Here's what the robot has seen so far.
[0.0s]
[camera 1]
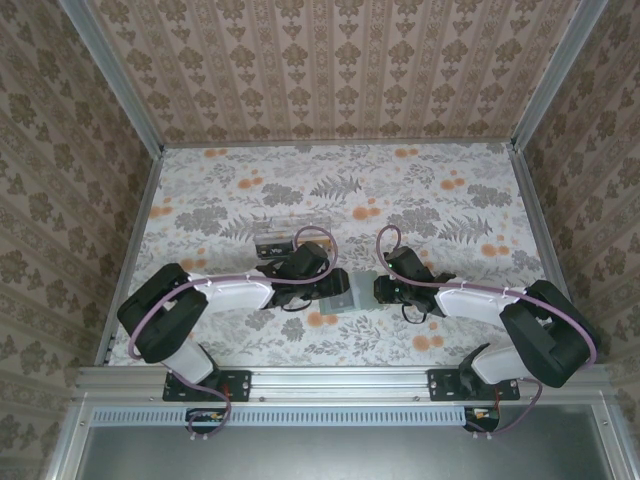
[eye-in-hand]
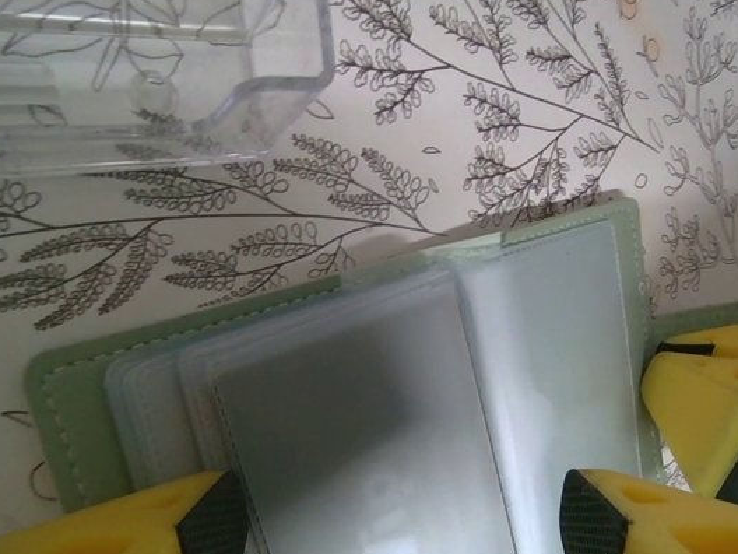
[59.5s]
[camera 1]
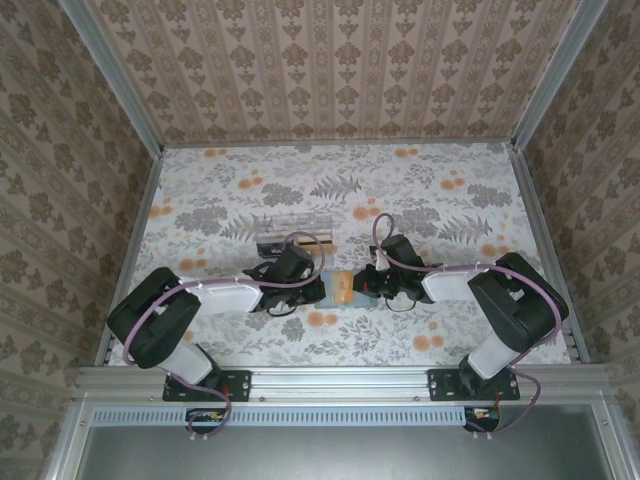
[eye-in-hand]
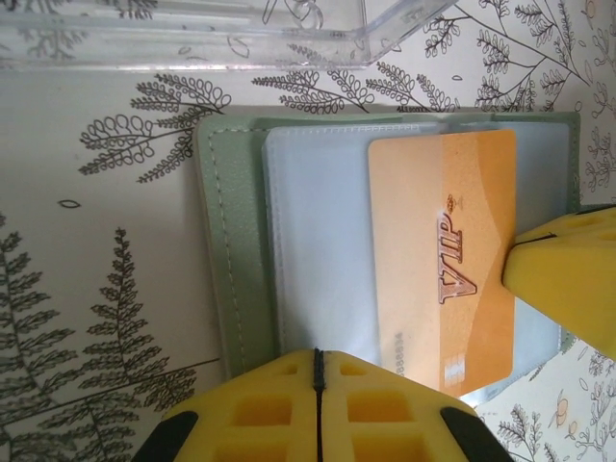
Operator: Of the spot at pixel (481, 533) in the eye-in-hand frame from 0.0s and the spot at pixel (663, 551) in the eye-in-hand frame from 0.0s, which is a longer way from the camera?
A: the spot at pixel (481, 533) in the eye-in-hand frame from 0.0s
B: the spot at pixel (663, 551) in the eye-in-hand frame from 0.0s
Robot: A
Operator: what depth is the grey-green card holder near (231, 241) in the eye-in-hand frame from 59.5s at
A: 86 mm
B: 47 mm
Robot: A
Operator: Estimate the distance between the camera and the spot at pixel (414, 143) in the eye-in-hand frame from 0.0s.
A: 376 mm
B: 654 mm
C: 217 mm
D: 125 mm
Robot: D
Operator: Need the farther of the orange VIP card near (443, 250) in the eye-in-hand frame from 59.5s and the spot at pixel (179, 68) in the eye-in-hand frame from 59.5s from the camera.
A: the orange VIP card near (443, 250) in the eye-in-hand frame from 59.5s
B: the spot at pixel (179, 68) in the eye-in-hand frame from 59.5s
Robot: A
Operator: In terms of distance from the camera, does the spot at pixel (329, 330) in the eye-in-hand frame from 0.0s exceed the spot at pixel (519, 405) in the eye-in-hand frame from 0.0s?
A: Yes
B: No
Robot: B
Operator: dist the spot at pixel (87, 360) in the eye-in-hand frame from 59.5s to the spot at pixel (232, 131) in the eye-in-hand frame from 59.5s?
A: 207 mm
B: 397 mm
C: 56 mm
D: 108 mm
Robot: C
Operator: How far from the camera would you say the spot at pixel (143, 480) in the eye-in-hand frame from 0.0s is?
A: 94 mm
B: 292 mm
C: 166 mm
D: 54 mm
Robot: A
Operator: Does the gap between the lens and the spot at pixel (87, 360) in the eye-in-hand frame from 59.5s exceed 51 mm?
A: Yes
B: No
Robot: A
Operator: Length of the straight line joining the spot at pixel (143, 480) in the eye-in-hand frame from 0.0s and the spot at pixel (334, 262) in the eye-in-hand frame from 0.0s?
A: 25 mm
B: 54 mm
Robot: B
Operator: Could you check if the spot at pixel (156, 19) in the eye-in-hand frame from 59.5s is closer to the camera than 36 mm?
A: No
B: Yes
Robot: A
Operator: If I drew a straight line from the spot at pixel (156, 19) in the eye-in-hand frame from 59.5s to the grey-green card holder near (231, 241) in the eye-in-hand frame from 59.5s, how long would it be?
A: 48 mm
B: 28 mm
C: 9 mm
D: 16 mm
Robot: A
